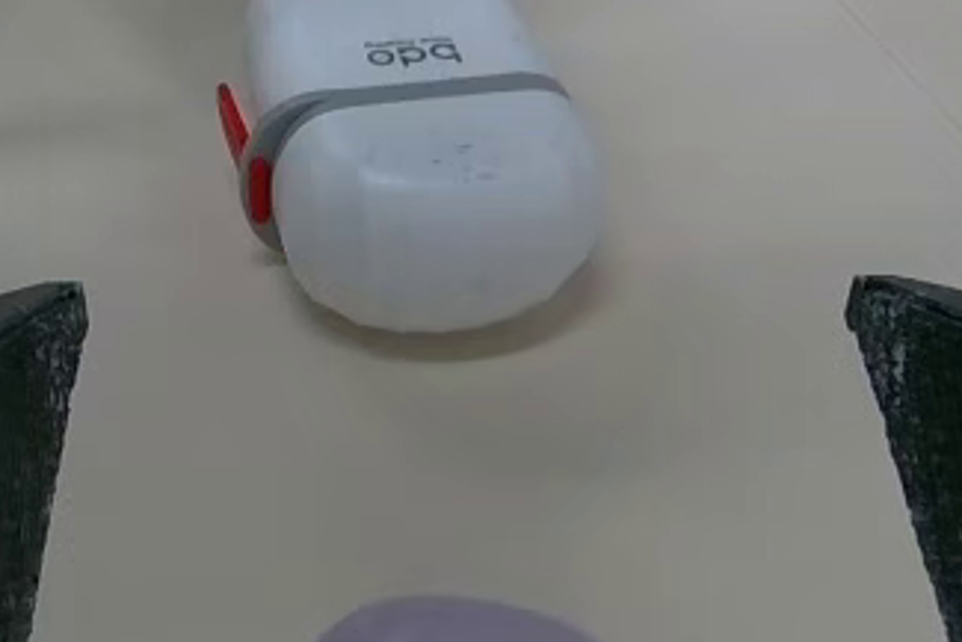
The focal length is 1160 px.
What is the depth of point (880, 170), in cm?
28.2
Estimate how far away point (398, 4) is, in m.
0.258
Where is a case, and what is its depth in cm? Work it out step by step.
Position in the image: (412, 128)
Edge pixels: (256, 230), (533, 53)
Size in the image = √((533 − 256)² + (230 − 53)²) = 329 px
Real size ≈ 6.9 cm
Depth = focal length × real size / size in the image = 1160 × 6.9 / 329 = 24.3 cm
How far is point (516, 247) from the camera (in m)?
0.220
